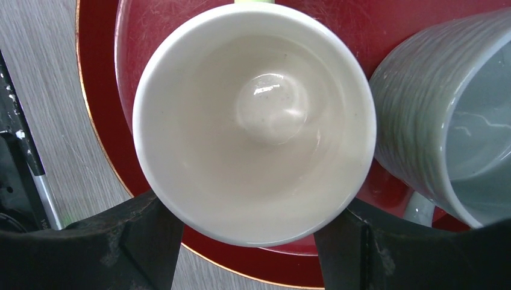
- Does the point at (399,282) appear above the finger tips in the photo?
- no
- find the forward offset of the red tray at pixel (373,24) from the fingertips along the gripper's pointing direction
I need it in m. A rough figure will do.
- 0.08m
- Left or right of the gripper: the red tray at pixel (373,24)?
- right
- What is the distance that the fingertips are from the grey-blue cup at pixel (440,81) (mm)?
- 100mm
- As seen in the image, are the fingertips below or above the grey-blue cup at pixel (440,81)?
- below
